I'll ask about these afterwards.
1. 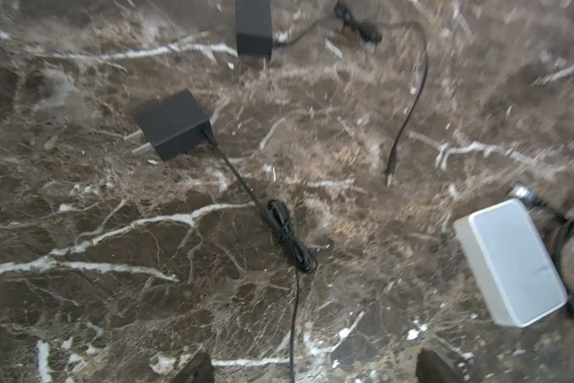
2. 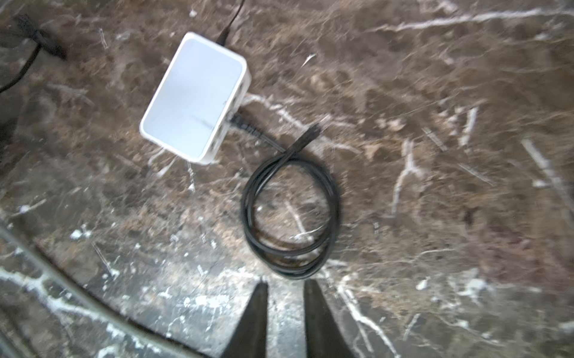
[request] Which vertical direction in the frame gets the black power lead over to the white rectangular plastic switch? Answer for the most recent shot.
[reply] Up.
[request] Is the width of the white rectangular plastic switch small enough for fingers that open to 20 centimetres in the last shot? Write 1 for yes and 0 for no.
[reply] 1
